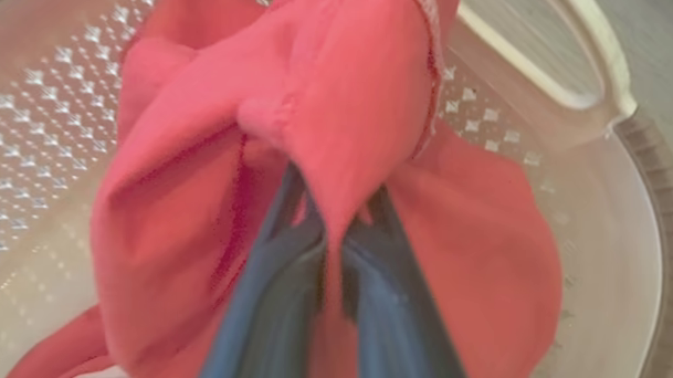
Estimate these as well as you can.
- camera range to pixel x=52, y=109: 20cm
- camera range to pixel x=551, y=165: 21cm
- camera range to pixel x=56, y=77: 20cm
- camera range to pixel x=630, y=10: 41cm
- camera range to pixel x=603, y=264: 21cm
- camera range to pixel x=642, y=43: 41cm
